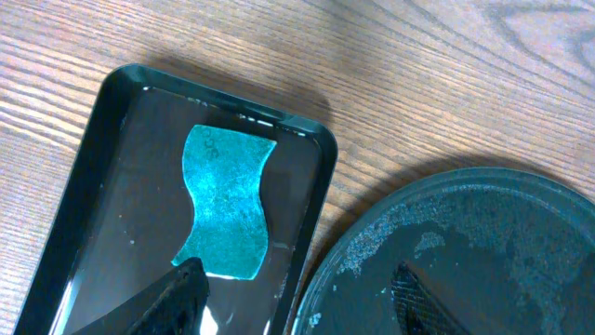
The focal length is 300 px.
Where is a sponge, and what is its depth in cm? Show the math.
Location: (226, 154)
Edge pixels: (218, 275), (231, 130)
Size in pixels = √((231 - 218)² + (275 - 130)²) = 146 px
Actual size ≈ 11.5 cm
Depth = focal length · actual size / size in pixels = 300 · 11.5 / 146 = 23.6 cm
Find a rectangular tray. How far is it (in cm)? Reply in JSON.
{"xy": [123, 221], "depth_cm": 25.7}
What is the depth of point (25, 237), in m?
0.254
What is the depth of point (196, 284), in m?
0.090
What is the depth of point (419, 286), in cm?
7.3
